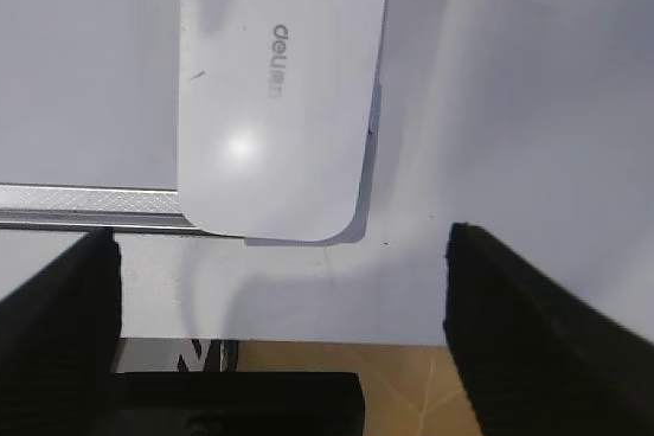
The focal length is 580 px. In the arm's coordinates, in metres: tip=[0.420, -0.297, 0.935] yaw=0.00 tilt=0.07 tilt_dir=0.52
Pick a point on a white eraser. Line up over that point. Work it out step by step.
White eraser: pixel (280, 57)
Spot straight below the gripper: (264, 133)
Gap right in the picture ≈ 0.005 m
Gap up in the picture ≈ 0.025 m
Picture right, in the arm's axes = (cos(yaw), sin(yaw)) = (cos(0.00), sin(0.00)) = (1.000, 0.000)
Picture up, in the arm's axes = (-sin(yaw), cos(yaw)) = (0.000, 1.000)
Move = gap right × picture right + gap up × picture up = 0.005 × (1.000, 0.000) + 0.025 × (0.000, 1.000) = (0.005, 0.025) m
Goal = tip + move = (0.420, -0.297) + (0.005, 0.025) = (0.425, -0.272) m
Distance to move = √(0.005² + 0.025²) = 0.025 m
Already lined up (within 0.02 m)? 0.025 ≥ 0.02, so no
